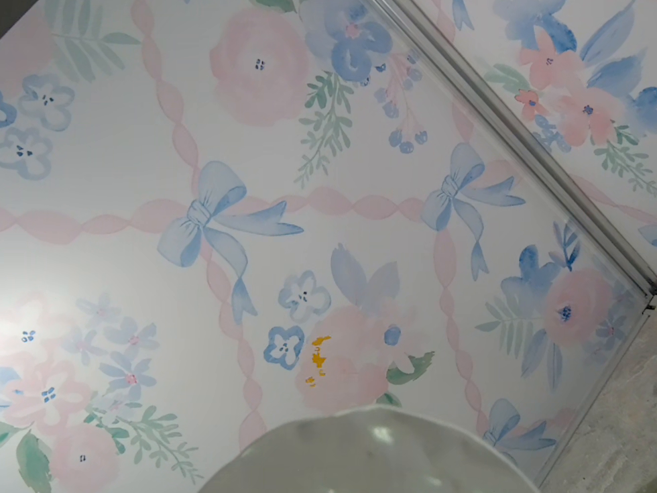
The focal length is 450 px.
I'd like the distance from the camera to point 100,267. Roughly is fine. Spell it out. sixty-one centimetres
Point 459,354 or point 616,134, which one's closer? point 616,134
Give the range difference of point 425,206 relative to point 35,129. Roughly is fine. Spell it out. twelve centimetres
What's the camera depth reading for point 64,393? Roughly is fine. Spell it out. sixty centimetres
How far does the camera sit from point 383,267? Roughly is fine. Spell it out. sixty-nine centimetres
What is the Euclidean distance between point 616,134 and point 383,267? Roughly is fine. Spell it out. thirty-seven centimetres
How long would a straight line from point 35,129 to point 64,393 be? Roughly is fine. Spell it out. thirty centimetres
